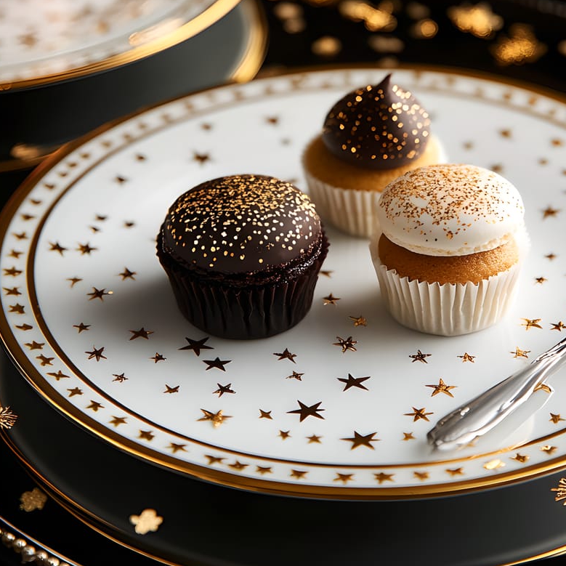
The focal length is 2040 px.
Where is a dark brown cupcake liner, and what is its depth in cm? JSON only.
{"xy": [244, 298], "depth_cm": 55.4}
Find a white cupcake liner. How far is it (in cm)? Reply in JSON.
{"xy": [446, 299], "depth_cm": 55.7}
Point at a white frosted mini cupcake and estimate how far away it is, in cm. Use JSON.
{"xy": [448, 248], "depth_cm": 55.5}
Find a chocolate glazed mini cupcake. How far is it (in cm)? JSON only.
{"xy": [242, 256], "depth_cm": 55.3}
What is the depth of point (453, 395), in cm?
54.5
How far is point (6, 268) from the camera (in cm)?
57.7
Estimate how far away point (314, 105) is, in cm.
65.2
